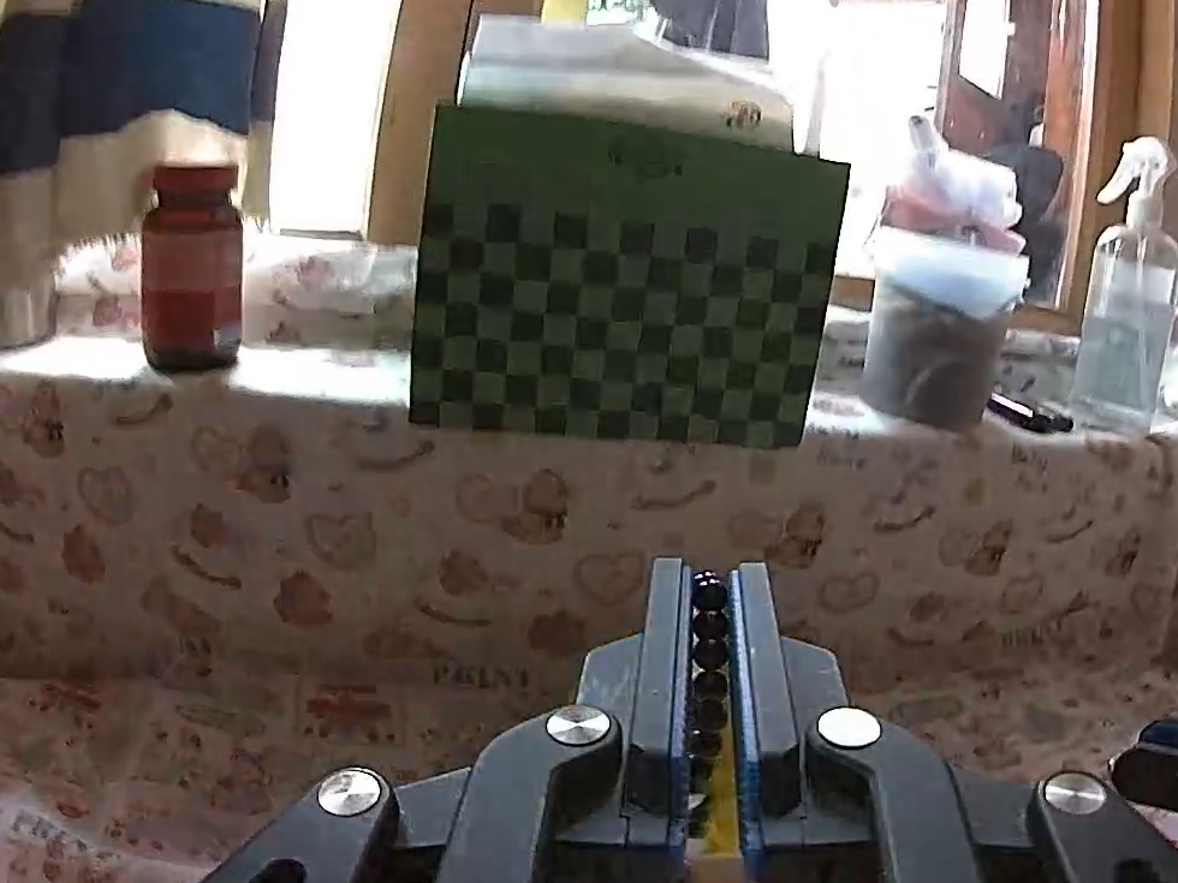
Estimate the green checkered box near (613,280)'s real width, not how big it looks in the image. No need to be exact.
approximately 17 centimetres
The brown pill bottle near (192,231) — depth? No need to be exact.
approximately 29 centimetres
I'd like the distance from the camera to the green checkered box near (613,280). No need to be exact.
approximately 29 centimetres
